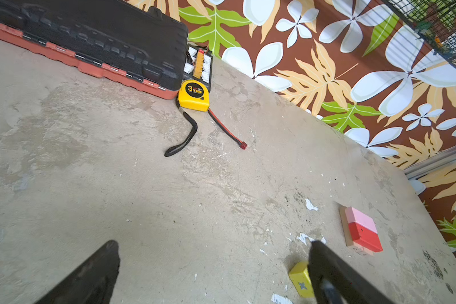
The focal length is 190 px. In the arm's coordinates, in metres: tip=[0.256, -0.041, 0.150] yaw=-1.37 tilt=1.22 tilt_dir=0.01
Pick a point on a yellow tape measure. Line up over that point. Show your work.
Yellow tape measure: pixel (193, 95)
Where the gripper would land: (146, 288)
Gap right in the image ≈ 0.021 m
Gap up in the image ≈ 0.266 m
Image right, in the arm's axes = (cos(yaw), sin(yaw)) = (cos(-1.37), sin(-1.37)) = (0.199, -0.980)
Image up, in the arm's axes = (-sin(yaw), cos(yaw)) = (0.980, 0.199)
Move = gap right × image right + gap up × image up = 0.021 × (0.199, -0.980) + 0.266 × (0.980, 0.199) = (0.265, 0.032) m
Goal = tip + move = (0.256, -0.041) + (0.265, 0.032) = (0.521, -0.009) m
Length of the move = √(0.265² + 0.032²) = 0.267 m
Lined up to begin with (within 0.02 m)? 0.267 ≥ 0.02, so no
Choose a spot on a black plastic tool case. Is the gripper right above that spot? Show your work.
Black plastic tool case: pixel (74, 30)
Where the gripper would land: (146, 288)
Gap right in the image ≈ -0.162 m
Gap up in the image ≈ 0.252 m
Image right, in the arm's axes = (cos(yaw), sin(yaw)) = (cos(-1.37), sin(-1.37)) = (0.199, -0.980)
Image up, in the arm's axes = (-sin(yaw), cos(yaw)) = (0.980, 0.199)
Move = gap right × image right + gap up × image up = -0.162 × (0.199, -0.980) + 0.252 × (0.980, 0.199) = (0.215, 0.209) m
Goal = tip + move = (0.256, -0.041) + (0.215, 0.209) = (0.471, 0.168) m
Length of the move = √(0.215² + 0.209²) = 0.300 m
Lined up (within 0.02 m)? 0.300 ≥ 0.02, so no
